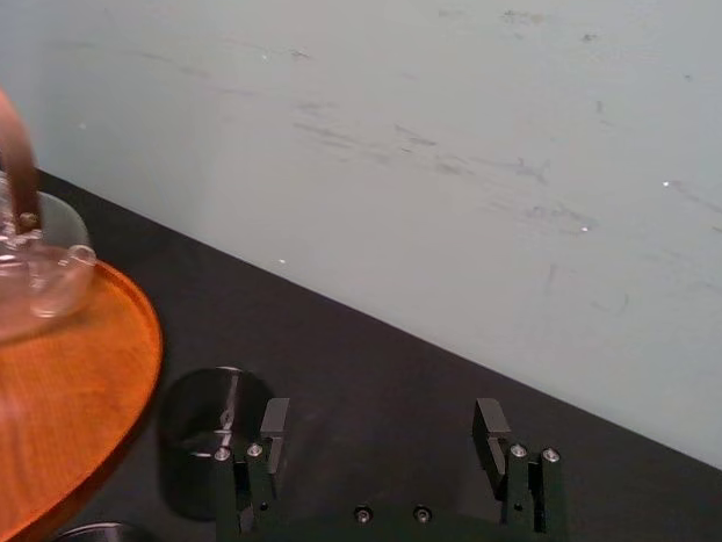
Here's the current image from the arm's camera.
I'd like the distance from the camera to point x=700, y=253.
a: 98.7 centimeters
b: 68.3 centimeters
c: 47.3 centimeters
d: 32.7 centimeters
d
Determine the distance from point x=96, y=280 to point x=533, y=235.
a: 19.8 centimeters
b: 39.1 centimeters
b
Depth reading at point x=468, y=312?
a: 60.0 centimeters
b: 42.3 centimeters
b
Distance, point x=616, y=305 to point x=426, y=178?
a: 18.8 centimeters
b: 35.0 centimeters
a
Point x=426, y=178 is how far from the camera?
a: 39.3 centimeters
b: 20.6 centimeters
a
the depth at point x=96, y=280?
a: 42.4 centimeters
b: 21.1 centimeters
c: 10.5 centimeters
a
camera to point x=616, y=305 distance pls
a: 36.5 centimeters
b: 18.4 centimeters
a
